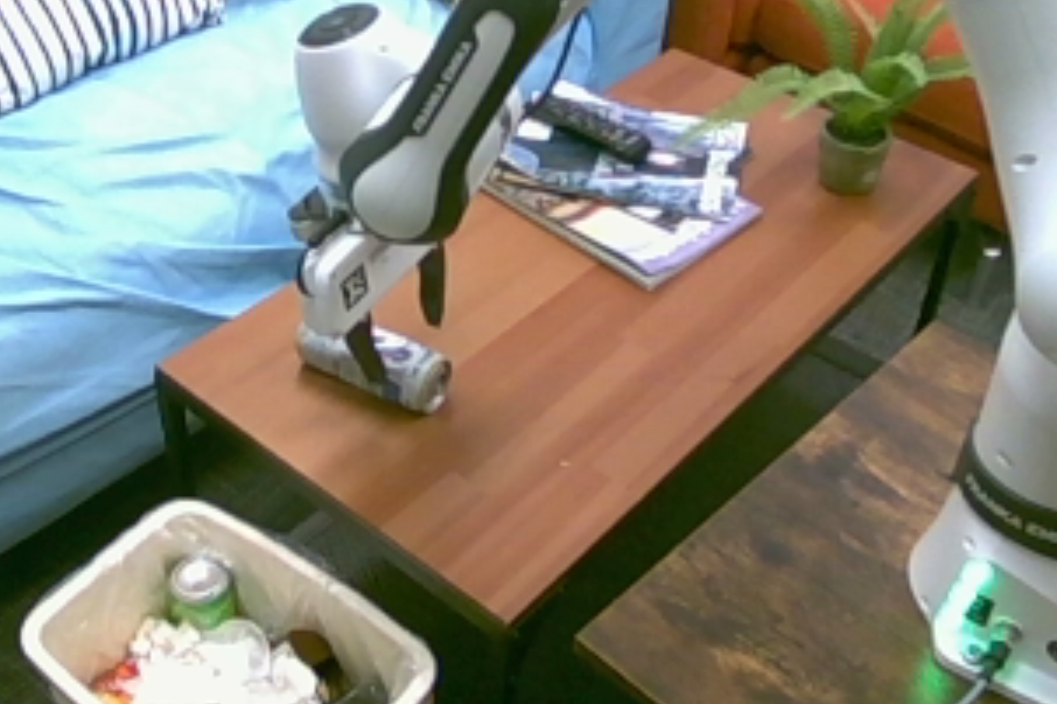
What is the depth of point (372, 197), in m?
1.00
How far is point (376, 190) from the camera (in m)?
0.99
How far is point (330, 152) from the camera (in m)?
1.11
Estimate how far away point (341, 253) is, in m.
1.13
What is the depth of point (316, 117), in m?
1.09
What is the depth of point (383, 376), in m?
1.24
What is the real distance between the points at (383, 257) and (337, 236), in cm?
5.4
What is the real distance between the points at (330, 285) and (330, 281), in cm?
0.3
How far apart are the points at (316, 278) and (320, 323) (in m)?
0.04
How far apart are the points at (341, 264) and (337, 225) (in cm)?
3.2
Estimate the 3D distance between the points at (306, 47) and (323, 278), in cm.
18.9
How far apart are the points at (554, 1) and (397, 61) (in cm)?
19.9
